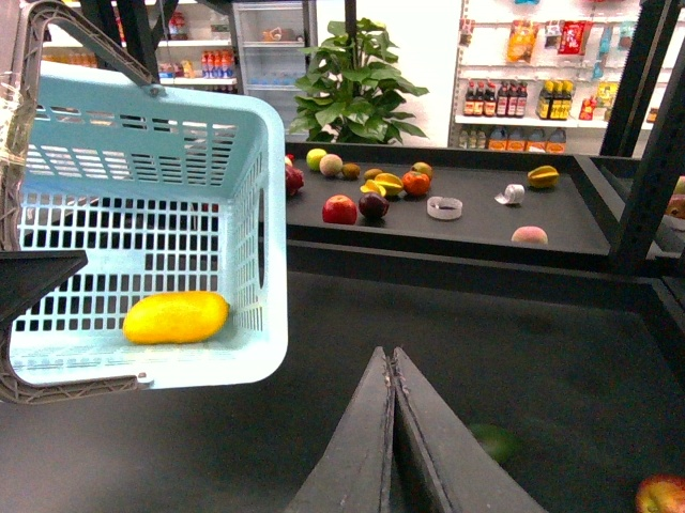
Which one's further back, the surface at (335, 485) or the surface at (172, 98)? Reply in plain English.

Between the surface at (335, 485) and the surface at (172, 98), the one lying at greater depth is the surface at (172, 98).

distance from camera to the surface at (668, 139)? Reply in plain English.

In camera coordinates, the surface at (668, 139) has a depth of 69.5 centimeters.

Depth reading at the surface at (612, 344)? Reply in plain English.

By my estimate, the surface at (612, 344) is 72.6 centimeters from the camera.

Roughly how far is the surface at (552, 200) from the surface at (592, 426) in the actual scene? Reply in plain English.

Going straight from the surface at (552, 200) to the surface at (592, 426) covers 82.2 centimeters.

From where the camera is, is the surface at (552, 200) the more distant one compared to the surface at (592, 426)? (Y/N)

Y

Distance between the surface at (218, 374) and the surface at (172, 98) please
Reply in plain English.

Taking depth into account, the surface at (218, 374) and the surface at (172, 98) are 26.2 centimeters apart.

